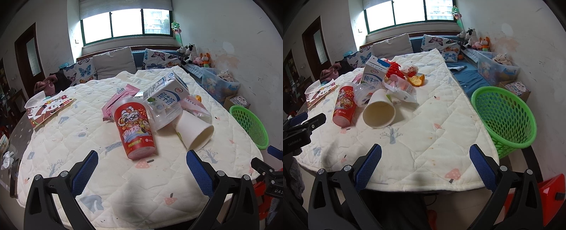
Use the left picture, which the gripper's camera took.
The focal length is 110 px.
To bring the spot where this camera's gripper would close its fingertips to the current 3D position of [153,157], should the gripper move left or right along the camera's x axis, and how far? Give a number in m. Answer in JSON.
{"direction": "right", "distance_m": 0.025}

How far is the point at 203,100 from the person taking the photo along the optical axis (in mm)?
363

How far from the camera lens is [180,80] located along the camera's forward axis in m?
0.233

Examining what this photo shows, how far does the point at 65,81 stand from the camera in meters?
1.347

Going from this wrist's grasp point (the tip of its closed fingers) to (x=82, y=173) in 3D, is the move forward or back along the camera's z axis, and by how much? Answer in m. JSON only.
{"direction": "back", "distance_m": 0.058}

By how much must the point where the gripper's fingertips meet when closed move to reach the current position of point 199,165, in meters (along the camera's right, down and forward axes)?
(0.051, 0.005, -0.051)

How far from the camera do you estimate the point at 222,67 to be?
941 millimetres

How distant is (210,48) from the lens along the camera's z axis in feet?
3.370

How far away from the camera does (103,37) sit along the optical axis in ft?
5.841

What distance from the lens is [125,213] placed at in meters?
0.133

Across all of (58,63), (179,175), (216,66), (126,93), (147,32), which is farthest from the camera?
(147,32)

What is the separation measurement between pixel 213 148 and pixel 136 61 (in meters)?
1.630

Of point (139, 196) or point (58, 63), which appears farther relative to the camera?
point (58, 63)

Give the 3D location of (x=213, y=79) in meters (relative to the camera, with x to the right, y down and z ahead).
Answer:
(0.740, -0.414, 0.876)

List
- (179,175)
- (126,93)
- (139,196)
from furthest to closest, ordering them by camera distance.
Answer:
(126,93) → (179,175) → (139,196)

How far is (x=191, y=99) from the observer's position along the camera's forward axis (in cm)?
24.7

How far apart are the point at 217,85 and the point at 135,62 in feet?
3.968

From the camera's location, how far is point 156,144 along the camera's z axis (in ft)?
0.789

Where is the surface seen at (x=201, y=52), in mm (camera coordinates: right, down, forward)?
(885, -988, 1193)

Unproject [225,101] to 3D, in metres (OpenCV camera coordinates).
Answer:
(0.782, -0.173, 0.780)

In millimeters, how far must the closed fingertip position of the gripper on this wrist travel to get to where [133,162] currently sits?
96

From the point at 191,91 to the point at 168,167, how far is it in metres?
0.358

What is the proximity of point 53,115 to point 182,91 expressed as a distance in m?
0.499

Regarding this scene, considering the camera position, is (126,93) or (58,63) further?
(58,63)

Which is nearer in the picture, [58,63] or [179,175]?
[179,175]

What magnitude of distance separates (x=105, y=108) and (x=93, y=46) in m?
2.282
